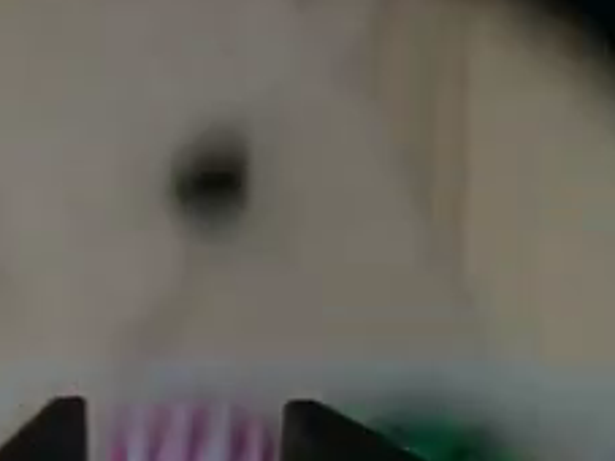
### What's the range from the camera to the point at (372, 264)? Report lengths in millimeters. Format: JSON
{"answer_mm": 265}

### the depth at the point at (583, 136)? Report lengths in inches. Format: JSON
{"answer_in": 10.7}

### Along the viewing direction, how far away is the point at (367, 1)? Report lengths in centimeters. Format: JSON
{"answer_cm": 27.1}

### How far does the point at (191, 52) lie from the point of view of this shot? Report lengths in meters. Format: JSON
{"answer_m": 0.266}

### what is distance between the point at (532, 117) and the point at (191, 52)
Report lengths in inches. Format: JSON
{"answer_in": 3.9}

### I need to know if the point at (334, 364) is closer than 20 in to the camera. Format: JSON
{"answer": true}

